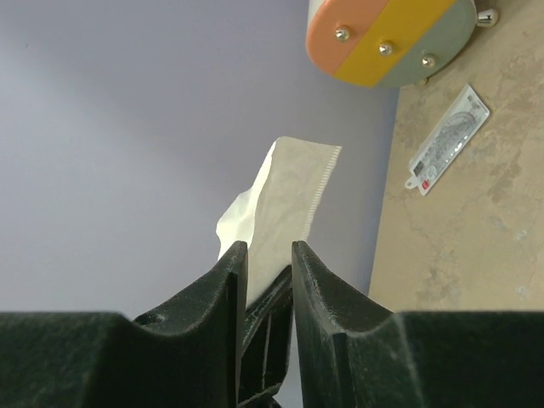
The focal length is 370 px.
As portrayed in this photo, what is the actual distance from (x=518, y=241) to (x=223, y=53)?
0.576m

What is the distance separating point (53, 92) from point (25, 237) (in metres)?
0.263

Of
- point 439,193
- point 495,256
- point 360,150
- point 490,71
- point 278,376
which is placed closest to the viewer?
point 278,376

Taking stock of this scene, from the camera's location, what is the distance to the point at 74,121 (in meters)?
0.659

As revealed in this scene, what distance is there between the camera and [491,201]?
0.500 metres

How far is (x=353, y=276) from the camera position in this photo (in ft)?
2.596

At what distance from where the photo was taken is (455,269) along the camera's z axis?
1.797 ft

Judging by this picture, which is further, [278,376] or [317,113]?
[317,113]

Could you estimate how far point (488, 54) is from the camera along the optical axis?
1.772 feet

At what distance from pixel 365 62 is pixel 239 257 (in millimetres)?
566

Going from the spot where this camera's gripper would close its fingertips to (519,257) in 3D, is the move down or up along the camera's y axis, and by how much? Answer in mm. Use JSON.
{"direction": "down", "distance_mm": 49}

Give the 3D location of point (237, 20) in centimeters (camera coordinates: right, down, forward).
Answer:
(-6.6, -34.9, 70.6)

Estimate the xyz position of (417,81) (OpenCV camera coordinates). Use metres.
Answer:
(0.255, -0.214, 0.644)

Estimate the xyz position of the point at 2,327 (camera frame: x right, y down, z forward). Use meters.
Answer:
(-0.025, 0.011, 0.033)

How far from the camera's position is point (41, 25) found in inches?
25.17

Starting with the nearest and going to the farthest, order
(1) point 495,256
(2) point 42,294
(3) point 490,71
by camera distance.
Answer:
(1) point 495,256 → (3) point 490,71 → (2) point 42,294

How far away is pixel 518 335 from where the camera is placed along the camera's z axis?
0.033 metres

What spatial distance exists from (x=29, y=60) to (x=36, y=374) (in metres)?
0.775

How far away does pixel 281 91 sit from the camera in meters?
0.734

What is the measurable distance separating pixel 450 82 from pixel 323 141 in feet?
0.832

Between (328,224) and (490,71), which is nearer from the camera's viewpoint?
(490,71)

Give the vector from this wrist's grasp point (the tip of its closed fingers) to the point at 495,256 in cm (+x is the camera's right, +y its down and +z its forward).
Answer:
(29.7, 5.2, 33.5)

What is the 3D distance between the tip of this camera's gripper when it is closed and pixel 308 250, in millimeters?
24

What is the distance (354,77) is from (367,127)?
15.6 cm

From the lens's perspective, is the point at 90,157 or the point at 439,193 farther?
the point at 90,157

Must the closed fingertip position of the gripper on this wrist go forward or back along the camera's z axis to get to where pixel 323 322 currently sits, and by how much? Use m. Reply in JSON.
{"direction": "back", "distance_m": 0.079}

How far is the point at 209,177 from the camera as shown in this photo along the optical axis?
28.10 inches
